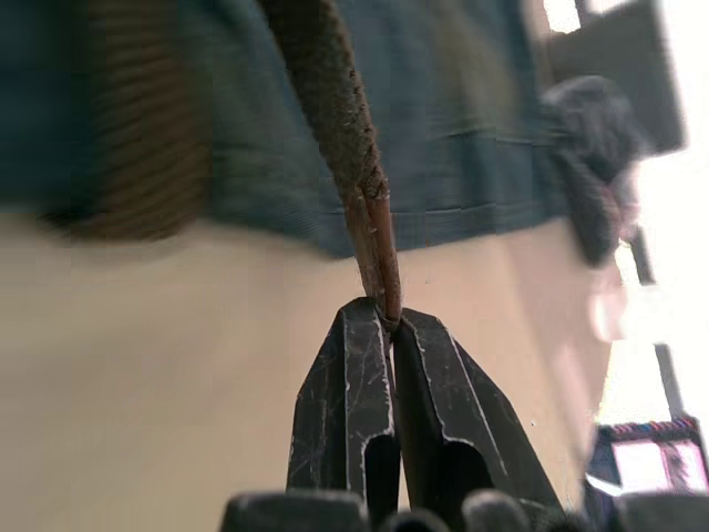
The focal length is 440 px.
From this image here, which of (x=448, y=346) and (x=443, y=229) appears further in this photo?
(x=443, y=229)

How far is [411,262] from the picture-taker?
0.262m

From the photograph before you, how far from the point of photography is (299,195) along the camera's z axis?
0.179 metres

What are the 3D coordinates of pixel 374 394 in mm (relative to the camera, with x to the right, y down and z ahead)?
(3, 19, 64)

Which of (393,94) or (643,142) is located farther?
(643,142)

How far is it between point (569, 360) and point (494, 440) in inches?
16.89

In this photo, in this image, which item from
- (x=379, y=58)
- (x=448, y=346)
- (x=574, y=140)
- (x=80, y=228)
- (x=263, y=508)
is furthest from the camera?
(x=574, y=140)

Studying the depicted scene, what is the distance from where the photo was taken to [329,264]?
203 millimetres

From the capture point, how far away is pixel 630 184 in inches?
19.43

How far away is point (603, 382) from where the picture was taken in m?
0.503

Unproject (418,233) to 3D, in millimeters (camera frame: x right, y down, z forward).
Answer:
(36, -19, 252)

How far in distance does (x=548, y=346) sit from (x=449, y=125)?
227mm

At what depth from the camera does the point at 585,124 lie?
461mm

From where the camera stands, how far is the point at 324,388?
6.6 centimetres

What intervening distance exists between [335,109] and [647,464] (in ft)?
3.256

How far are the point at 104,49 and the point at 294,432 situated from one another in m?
0.112

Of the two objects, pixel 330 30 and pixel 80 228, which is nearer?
pixel 330 30

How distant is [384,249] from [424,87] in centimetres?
22.9

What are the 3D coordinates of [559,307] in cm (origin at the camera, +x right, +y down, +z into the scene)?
(20.5, 4.2, 43.7)

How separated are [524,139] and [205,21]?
0.328m

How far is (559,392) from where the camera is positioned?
40.2 cm

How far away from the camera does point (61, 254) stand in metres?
0.124

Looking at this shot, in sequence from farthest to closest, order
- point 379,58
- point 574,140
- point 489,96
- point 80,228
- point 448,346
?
point 574,140
point 489,96
point 379,58
point 80,228
point 448,346
